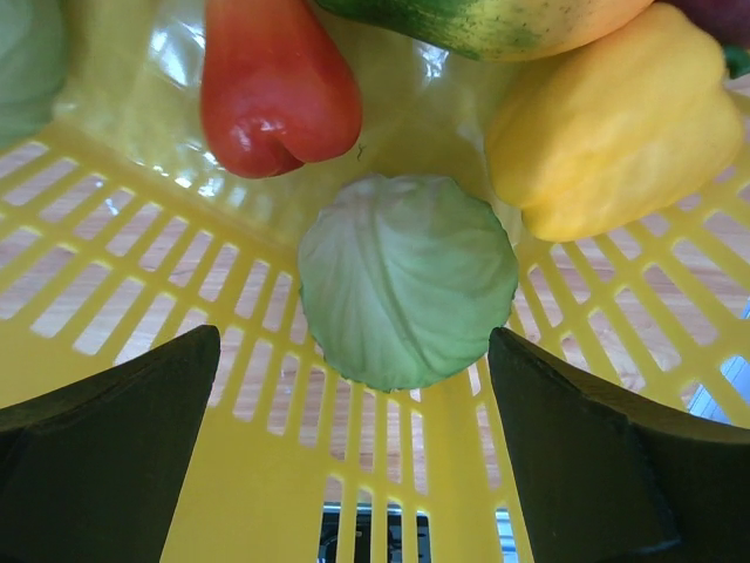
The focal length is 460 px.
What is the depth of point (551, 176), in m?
0.163
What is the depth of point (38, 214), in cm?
18.9
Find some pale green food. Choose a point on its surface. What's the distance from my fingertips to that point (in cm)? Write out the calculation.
Where the fingertips would meet: pixel (351, 338), depth ≈ 14.9 cm
Pale green food: pixel (407, 263), depth ≈ 17.2 cm
Ahead = object depth - fingertip depth = 17.2 - 14.9 = 2.3 cm
Right of the fingertips ≈ 2.0 cm
Down from the fingertips ≈ -2.5 cm
Distance = √(ahead² + right² + down²) = √(2.3² + 2.0² + (-2.5)²) = 3.9 cm
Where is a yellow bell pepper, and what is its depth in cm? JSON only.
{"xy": [613, 128], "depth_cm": 14.9}
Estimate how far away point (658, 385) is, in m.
0.157
